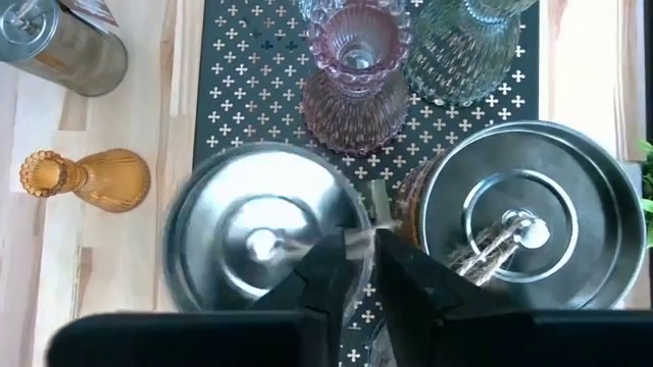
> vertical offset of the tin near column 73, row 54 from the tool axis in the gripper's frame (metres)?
up 0.061m
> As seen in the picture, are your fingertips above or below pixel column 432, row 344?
above
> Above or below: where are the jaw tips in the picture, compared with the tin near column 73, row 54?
below
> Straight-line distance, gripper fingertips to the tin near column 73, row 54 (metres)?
0.341m
